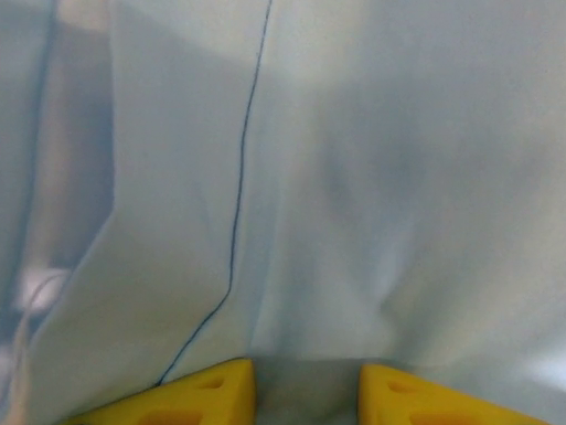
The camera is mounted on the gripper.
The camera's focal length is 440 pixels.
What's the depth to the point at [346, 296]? 90 mm
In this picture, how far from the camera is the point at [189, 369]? 82 mm
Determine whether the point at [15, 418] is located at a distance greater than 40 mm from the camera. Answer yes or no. yes
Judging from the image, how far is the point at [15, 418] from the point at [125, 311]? 21 mm
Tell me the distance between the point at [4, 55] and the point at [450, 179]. 92 mm
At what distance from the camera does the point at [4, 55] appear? 82 mm
